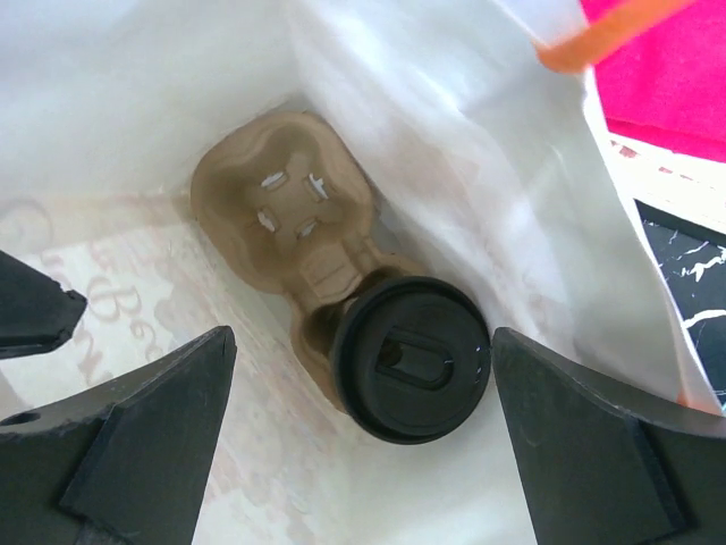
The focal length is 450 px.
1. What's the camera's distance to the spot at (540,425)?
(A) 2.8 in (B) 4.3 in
(B) 4.3 in
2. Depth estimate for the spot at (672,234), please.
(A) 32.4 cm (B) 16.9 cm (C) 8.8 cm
(A) 32.4 cm
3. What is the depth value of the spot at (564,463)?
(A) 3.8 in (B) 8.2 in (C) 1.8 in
(A) 3.8 in
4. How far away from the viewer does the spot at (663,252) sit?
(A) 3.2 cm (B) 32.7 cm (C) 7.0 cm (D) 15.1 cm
(B) 32.7 cm
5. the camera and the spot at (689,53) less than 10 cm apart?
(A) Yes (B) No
(B) No
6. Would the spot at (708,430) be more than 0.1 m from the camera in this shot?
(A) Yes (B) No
(B) No
